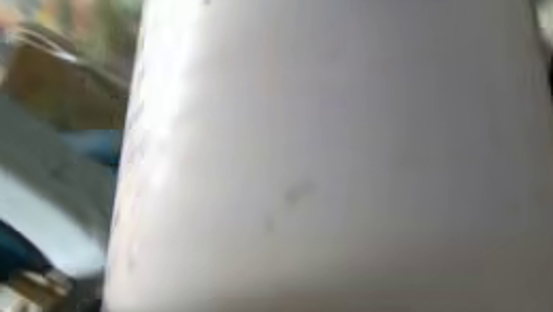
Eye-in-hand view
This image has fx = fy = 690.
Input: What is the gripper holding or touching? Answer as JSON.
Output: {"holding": "unclear", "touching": "unclear", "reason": "no gripper fingers can be made out"}
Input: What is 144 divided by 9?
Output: 144 divided by 9 is 16.
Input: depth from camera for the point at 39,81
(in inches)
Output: The distance from the camera to the point at 39,81 comes out to 89.0 in.
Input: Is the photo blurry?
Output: Yes, it's blurry.
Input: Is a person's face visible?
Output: No, no face is visible.
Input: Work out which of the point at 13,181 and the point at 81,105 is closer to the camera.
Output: Weighing the point at 13,181 against the point at 81,105 for camera distance, the nearer is the point at 13,181.
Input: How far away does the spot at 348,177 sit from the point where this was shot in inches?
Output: The camera is separated from the spot at 348,177 by 3.0 in.
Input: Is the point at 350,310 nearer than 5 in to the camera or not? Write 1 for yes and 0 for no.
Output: 1
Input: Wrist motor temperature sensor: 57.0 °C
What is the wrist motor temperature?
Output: The wrist motor temperature is 57.0 °C.
